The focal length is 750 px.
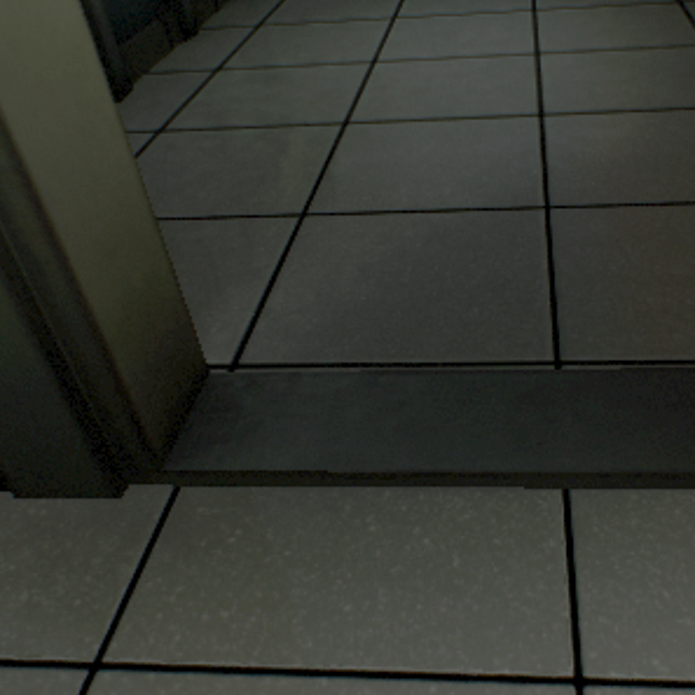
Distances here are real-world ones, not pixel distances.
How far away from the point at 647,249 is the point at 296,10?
2159 millimetres

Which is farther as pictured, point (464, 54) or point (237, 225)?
point (464, 54)

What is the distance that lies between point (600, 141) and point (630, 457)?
3.43 ft

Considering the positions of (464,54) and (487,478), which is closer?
(487,478)

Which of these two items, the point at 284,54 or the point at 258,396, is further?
the point at 284,54

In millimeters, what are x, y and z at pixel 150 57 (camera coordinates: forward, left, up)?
(2574, 612, 931)

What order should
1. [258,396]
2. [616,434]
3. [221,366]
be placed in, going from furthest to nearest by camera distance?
[221,366] > [258,396] > [616,434]

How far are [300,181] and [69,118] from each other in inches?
36.5

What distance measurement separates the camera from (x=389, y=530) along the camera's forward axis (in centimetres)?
89

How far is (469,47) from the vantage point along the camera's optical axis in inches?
93.4

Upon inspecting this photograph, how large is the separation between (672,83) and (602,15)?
71 centimetres

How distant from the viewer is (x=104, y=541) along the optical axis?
0.95 m

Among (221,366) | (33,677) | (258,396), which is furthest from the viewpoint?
(221,366)

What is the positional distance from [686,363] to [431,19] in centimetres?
203

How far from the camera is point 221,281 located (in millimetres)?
1418

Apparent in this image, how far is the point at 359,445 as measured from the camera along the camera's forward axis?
3.20ft

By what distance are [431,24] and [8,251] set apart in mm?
2184

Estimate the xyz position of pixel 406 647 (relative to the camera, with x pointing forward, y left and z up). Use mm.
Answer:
(763, -64, -312)

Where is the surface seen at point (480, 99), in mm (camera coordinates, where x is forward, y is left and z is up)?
(1999, -367, 659)

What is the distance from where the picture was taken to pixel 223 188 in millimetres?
1751

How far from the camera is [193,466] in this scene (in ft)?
3.26

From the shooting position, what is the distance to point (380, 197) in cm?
161

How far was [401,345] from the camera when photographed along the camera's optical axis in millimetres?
1182
